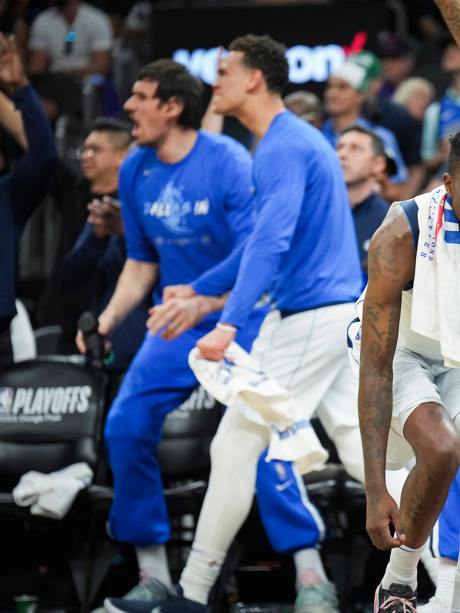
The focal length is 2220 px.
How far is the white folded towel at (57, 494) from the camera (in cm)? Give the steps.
Edges: (16, 485), (89, 484)
True size ≈ 35.8 cm
Apparent size = √((89 - 16)² + (485 - 484)²) = 73 px
Distance from the camera = focal length · true size / apparent size = 2220 · 35.8 / 73 = 1088.7 cm
